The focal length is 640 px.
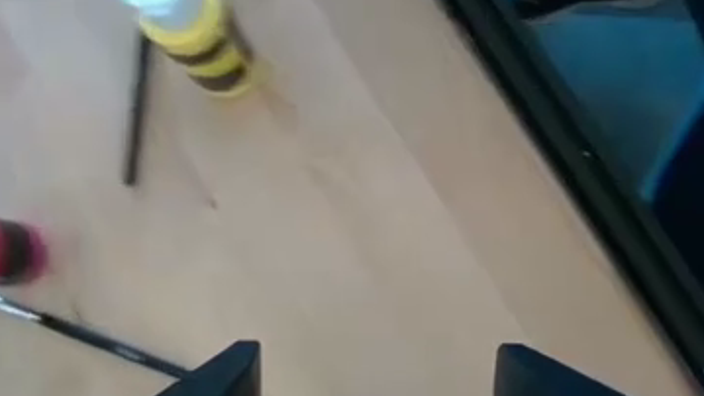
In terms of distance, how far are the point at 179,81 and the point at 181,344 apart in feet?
0.435

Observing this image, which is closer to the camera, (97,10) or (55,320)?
(55,320)

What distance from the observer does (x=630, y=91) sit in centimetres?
31.1

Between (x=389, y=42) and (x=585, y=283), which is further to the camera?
(x=389, y=42)

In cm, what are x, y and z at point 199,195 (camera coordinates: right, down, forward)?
(-7.7, -0.1, 31.6)

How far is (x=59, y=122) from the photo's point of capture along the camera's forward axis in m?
0.326

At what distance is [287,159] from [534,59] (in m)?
0.126

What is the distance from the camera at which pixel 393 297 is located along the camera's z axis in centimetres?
30.2

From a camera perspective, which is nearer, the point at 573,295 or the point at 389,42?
the point at 573,295

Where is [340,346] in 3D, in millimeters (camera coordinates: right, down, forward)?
(-6, 71, 301)

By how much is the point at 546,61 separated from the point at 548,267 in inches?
3.80

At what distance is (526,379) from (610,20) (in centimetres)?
27.0

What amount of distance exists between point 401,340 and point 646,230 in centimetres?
12.3

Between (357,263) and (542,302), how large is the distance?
0.289 ft

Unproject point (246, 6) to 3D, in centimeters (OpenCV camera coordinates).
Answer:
(-5.4, -9.6, 32.7)

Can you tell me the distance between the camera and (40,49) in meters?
0.332

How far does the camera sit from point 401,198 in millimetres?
309

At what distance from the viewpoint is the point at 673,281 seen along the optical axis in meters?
0.294

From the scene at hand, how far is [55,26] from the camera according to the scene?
333 mm

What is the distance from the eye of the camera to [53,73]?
330 millimetres

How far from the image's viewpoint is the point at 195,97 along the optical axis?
323mm
